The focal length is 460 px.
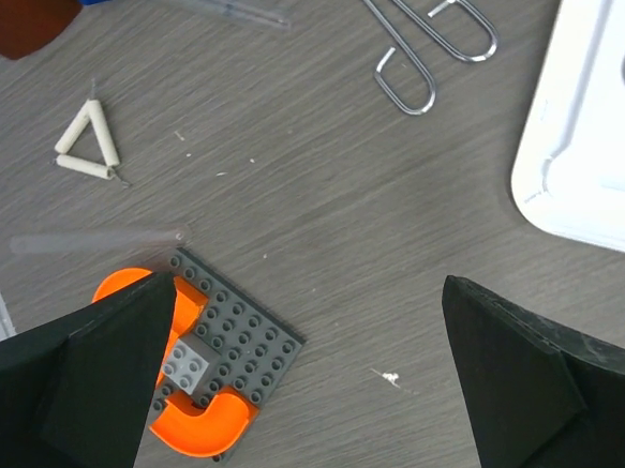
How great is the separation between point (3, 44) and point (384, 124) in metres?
0.331

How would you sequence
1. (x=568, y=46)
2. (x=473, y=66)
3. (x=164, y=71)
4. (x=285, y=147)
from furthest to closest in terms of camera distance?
(x=164, y=71), (x=285, y=147), (x=473, y=66), (x=568, y=46)

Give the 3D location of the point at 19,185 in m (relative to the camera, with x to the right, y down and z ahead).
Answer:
(-0.269, -0.044, 0.424)

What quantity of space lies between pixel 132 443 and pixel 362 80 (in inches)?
10.70

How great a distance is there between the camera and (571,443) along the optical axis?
76 mm

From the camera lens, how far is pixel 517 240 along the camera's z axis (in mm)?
299

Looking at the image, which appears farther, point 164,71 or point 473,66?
point 164,71

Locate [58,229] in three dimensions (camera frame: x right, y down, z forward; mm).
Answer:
(-227, -4, 413)

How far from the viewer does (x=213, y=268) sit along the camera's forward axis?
0.368 meters

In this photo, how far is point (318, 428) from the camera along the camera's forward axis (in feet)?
1.150

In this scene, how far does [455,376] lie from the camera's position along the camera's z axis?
1.041 ft

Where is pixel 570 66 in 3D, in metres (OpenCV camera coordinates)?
(0.157, -0.101, 0.276)

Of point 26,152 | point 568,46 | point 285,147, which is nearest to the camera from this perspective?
point 568,46

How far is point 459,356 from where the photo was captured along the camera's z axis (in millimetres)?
134

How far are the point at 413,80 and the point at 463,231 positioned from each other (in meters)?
0.108

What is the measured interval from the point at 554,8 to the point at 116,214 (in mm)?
358

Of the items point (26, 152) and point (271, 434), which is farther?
point (26, 152)

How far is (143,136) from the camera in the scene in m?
0.380

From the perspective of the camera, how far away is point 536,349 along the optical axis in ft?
0.289

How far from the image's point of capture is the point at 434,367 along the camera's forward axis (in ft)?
1.052

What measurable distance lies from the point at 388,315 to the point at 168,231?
18.7 cm

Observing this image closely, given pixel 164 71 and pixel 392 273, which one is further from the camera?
pixel 164 71

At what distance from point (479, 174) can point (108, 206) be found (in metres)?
0.299
